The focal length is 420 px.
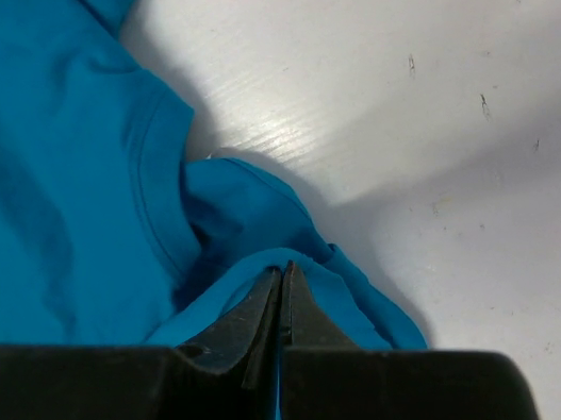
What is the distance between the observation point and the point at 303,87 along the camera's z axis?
20.1 cm

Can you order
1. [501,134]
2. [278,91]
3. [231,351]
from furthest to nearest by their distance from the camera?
[278,91] → [501,134] → [231,351]

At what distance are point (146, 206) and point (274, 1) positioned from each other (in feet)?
0.368

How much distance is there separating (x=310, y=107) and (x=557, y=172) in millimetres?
116

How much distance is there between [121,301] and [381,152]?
15.9 cm

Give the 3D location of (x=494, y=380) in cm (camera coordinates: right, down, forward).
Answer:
(1.7, 1.3, 3.1)

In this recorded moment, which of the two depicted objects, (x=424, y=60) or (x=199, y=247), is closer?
(x=424, y=60)

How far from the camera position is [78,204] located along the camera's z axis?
0.734 feet

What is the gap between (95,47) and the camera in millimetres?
199

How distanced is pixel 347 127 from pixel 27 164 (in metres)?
0.171

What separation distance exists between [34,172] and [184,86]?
9.5 centimetres

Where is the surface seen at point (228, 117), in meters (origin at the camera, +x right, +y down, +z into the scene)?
(-0.026, -0.046, 0.213)

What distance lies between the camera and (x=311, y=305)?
0.103 metres

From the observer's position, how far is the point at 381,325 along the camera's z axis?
0.201 meters

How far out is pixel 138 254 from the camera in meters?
0.211

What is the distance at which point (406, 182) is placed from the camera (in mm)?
198

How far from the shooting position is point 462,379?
0.031 m

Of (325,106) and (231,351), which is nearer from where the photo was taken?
(231,351)

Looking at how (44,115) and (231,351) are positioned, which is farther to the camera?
(44,115)

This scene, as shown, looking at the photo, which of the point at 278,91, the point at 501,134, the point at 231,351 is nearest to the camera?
the point at 231,351

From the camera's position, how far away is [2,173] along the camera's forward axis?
0.232 metres

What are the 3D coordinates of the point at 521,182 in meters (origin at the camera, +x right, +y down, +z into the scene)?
(0.110, -0.013, 0.185)

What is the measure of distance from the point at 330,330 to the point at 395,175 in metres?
0.127
